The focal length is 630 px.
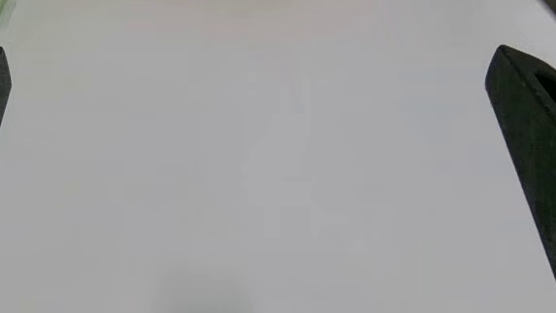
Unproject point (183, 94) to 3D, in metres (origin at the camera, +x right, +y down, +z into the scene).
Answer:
(-0.048, -0.031, 0.315)

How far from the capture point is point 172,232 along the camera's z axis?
24.9cm

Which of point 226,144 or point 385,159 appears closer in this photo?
point 226,144

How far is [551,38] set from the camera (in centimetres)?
47.9

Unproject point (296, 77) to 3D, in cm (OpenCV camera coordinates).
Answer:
(1.0, -4.5, 35.4)

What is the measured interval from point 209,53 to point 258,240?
0.132 meters

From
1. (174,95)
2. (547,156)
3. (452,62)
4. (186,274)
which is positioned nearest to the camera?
(547,156)

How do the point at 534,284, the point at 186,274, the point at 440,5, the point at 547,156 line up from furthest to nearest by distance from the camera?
the point at 440,5 → the point at 534,284 → the point at 186,274 → the point at 547,156

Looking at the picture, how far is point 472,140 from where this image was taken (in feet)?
1.154

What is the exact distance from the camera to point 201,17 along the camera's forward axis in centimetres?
37.6

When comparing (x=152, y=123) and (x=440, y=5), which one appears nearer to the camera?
(x=152, y=123)

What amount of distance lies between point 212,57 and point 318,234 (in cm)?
12.8

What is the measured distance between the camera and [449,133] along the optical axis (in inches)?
13.82

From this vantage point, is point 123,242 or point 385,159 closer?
point 123,242

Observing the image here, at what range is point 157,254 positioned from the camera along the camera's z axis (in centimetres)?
23.9

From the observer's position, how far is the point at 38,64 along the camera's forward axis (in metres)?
0.303

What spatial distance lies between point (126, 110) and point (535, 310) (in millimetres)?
193

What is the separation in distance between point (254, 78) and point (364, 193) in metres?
0.090

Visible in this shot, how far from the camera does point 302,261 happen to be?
257 mm

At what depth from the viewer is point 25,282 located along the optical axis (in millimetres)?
215

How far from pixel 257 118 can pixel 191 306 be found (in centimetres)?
11.7

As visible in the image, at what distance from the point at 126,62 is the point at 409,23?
8.27 inches

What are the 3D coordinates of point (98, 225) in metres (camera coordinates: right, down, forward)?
(-0.070, 0.027, 0.241)
